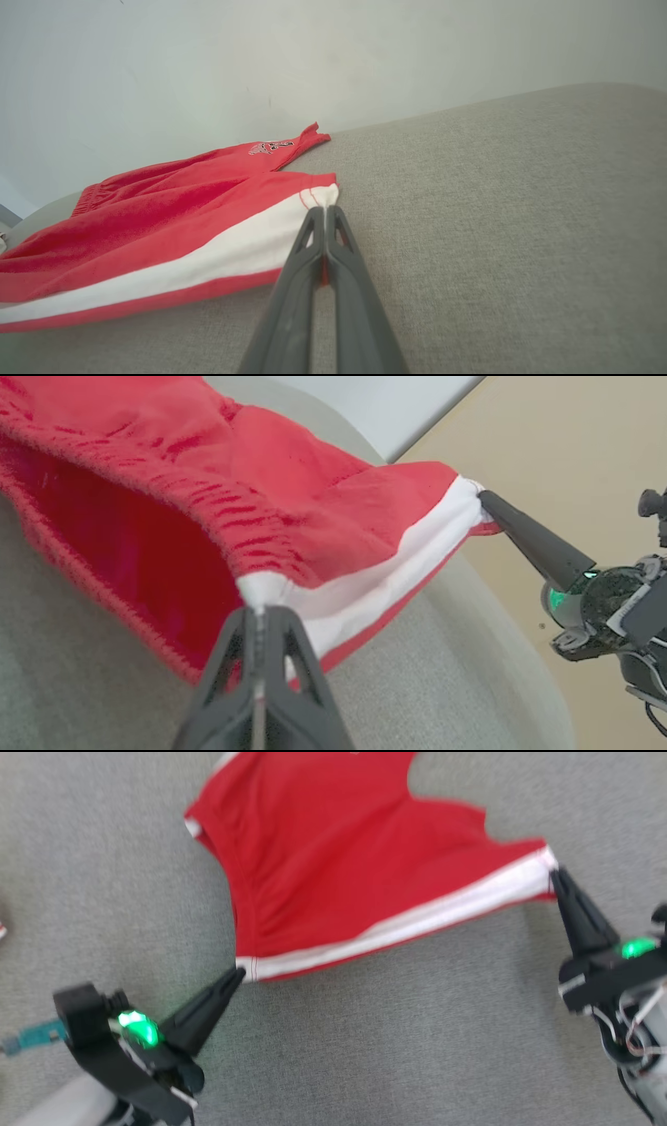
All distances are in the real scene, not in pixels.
Q: distance between the spot at (84, 653) and the spot at (51, 594)? Use a full sentence.
The Euclidean distance from the spot at (84, 653) to the spot at (51, 594) measures 2.1 cm.
How far away from the viewer does the spot at (51, 594) sit? Use a full sentence.
The spot at (51, 594) has a depth from the camera of 14.8 cm.
Length of the straight line joining the spot at (1, 636) and the spot at (29, 656)? Use a full sentence.
The real-world distance between the spot at (1, 636) and the spot at (29, 656) is approximately 0.9 cm.
At what distance from the camera does the spot at (1, 636) appear? Use a full sentence.
Along the camera's viewing axis, the spot at (1, 636) is 12.4 cm out.
what is distance between the spot at (144, 713) and the spot at (152, 666)
Use a full sentence.
Measured point to point, the spot at (144, 713) and the spot at (152, 666) are 1.9 cm apart.
The spot at (84, 653) closer than 22 cm to the lens? Answer yes or no.
yes
depth from camera for the spot at (152, 666)
Use a full sentence.
Measured from the camera, the spot at (152, 666) is 16.4 cm away.
the spot at (144, 713) or the spot at (29, 656) nearer to camera
Use a full sentence.
Of the spot at (144, 713) and the spot at (29, 656), the one in front from the camera's view is the spot at (29, 656).
